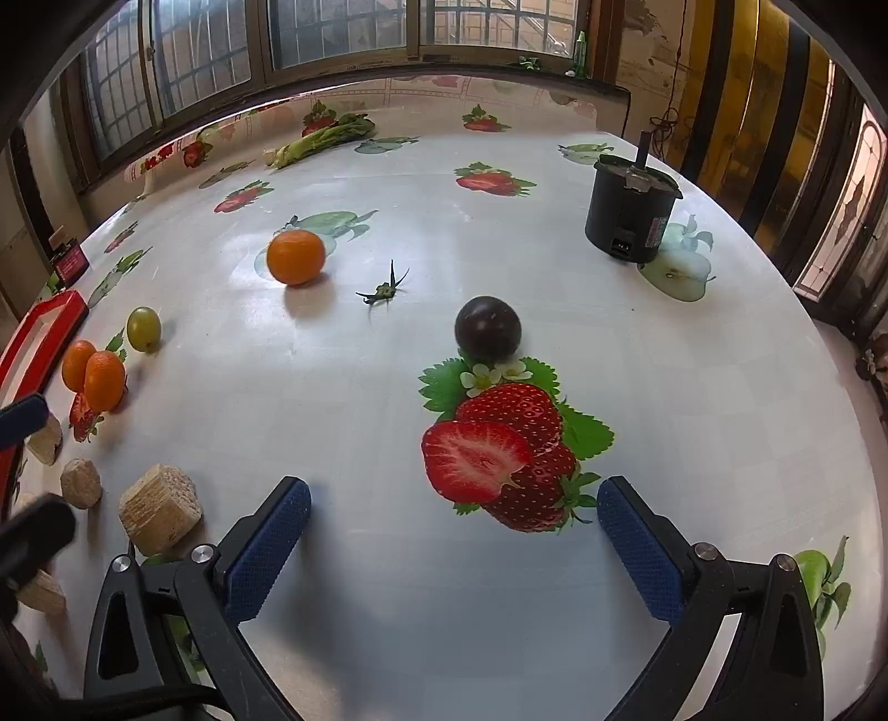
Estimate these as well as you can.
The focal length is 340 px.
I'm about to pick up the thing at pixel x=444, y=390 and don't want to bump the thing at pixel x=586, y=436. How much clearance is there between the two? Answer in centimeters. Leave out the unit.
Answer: 3.7
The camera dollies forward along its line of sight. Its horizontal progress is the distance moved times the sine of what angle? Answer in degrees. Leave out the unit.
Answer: 39
